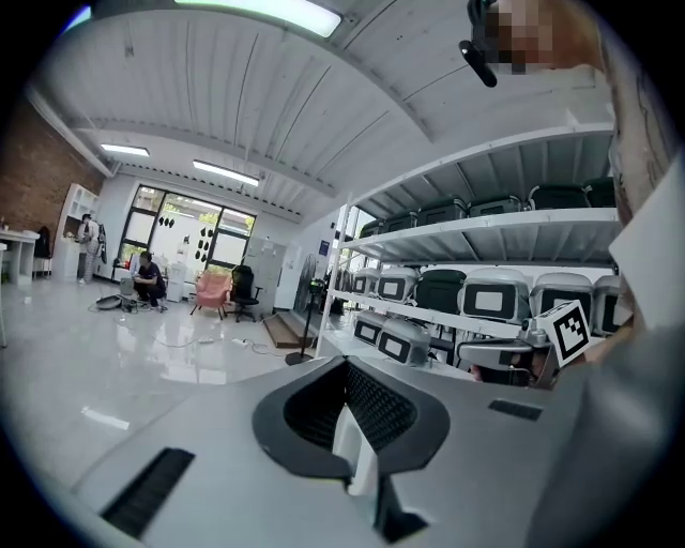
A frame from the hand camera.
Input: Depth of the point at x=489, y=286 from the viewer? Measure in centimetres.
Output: 58.2 cm
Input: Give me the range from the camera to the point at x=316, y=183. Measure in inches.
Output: 105.0 in
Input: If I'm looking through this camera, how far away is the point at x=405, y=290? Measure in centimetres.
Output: 98.7 cm
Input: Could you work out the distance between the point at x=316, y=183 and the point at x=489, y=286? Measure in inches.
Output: 114.9 in
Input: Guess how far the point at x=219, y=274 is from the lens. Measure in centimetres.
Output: 301.4 cm
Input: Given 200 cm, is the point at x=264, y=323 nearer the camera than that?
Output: no
